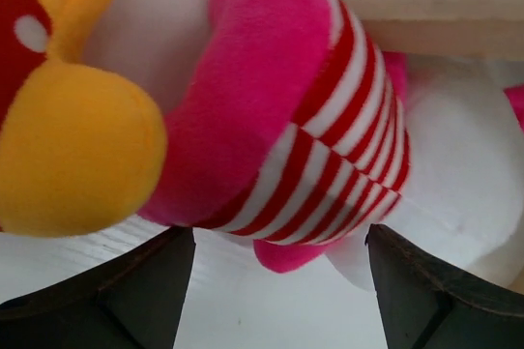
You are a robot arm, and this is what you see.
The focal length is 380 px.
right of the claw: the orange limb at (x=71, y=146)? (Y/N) N
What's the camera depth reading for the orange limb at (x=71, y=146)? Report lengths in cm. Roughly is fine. 8 centimetres
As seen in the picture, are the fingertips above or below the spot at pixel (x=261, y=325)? above
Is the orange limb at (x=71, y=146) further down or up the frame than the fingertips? up
